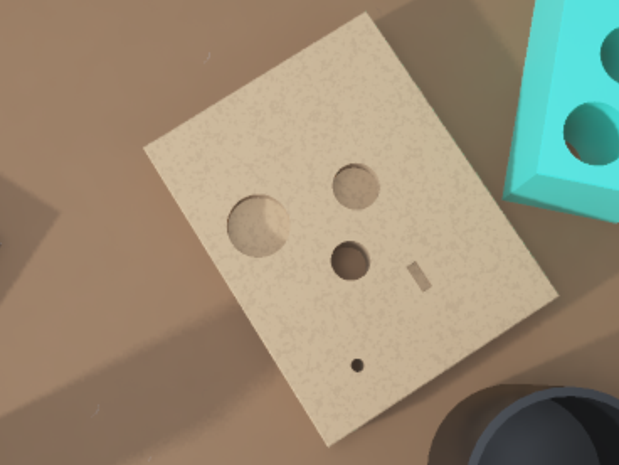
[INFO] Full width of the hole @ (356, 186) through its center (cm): 1.9 centimeters
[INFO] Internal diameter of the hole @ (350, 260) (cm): 1.6 centimeters
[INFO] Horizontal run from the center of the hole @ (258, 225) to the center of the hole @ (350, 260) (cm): 3.9 centimeters
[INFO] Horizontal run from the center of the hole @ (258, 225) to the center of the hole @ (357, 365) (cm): 6.7 centimeters
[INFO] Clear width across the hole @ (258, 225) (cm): 2.6 centimeters
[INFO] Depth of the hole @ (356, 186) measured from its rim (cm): 1.1 centimeters
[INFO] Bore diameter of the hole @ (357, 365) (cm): 0.5 centimeters
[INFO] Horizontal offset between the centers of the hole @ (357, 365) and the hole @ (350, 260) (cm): 4.1 centimeters
